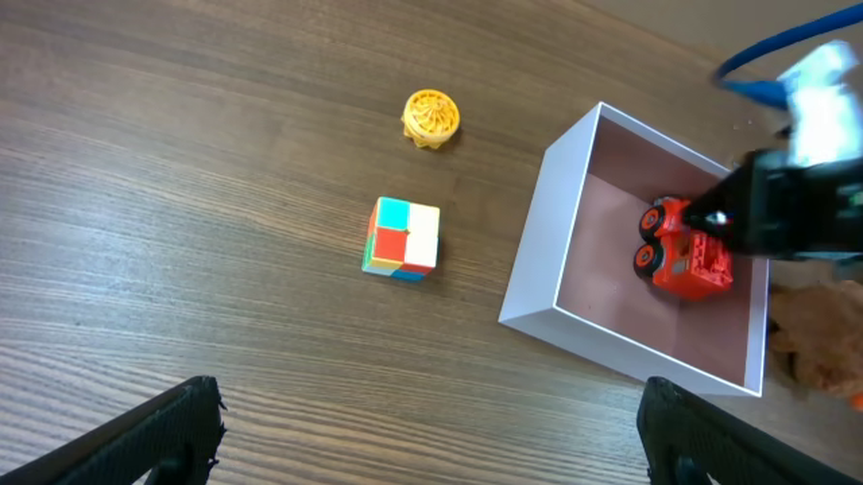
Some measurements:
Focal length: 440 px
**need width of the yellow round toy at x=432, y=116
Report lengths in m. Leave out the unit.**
0.050

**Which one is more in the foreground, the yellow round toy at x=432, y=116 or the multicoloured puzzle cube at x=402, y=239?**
multicoloured puzzle cube

